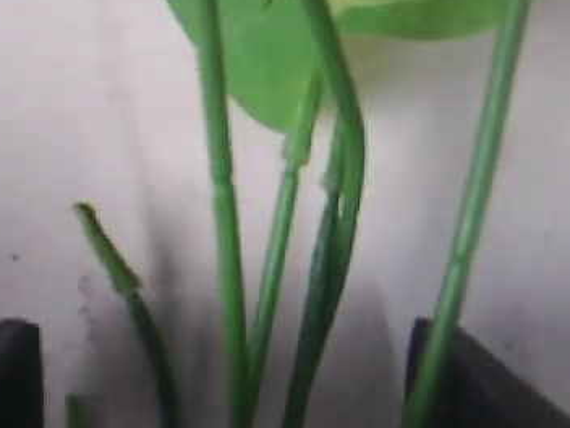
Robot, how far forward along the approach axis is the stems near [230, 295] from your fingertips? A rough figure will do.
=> ~0.02 m.
